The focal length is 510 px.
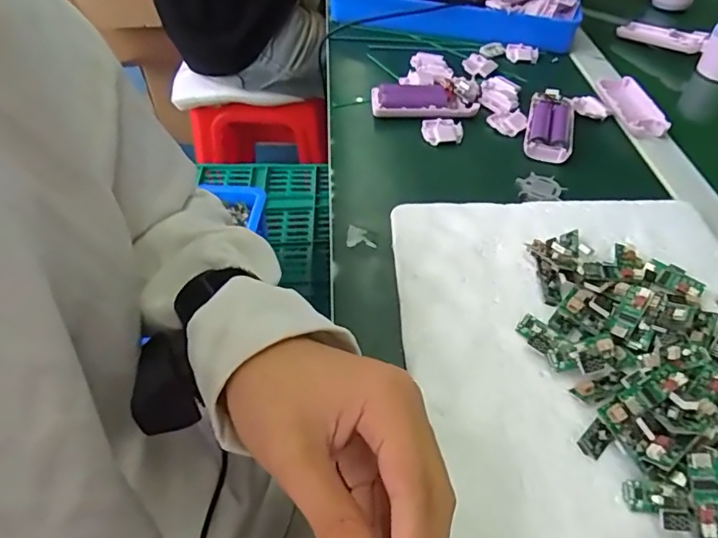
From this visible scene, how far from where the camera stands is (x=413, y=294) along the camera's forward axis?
345 millimetres

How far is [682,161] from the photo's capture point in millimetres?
465

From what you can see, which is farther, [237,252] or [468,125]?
[468,125]

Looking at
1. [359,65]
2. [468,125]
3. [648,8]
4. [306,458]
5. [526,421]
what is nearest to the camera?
[306,458]

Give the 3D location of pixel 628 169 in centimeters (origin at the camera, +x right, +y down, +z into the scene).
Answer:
(25.7, -9.6, 47.0)

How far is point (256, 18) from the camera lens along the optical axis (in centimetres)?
86.8

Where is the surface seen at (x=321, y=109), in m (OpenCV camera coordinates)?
(-0.075, -0.329, 1.060)

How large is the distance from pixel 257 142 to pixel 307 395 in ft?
4.719

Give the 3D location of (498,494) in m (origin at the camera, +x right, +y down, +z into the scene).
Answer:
(0.070, 0.113, 0.252)

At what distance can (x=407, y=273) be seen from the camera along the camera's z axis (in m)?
0.358

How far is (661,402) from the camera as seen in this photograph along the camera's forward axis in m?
0.260

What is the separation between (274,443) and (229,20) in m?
0.823

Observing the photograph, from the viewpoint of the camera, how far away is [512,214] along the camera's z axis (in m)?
0.395

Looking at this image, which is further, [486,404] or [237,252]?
[237,252]

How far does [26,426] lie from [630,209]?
0.409 meters

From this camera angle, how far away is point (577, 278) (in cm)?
32.7

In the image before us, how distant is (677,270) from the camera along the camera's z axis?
33.8 cm

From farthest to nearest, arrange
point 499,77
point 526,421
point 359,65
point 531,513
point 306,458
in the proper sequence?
1. point 359,65
2. point 499,77
3. point 526,421
4. point 531,513
5. point 306,458

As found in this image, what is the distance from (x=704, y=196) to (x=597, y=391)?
262 mm

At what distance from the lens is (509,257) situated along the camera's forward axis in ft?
1.187

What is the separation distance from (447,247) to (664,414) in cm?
17.6

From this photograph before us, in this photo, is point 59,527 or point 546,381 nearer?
point 59,527

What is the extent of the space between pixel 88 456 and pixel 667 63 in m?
0.732
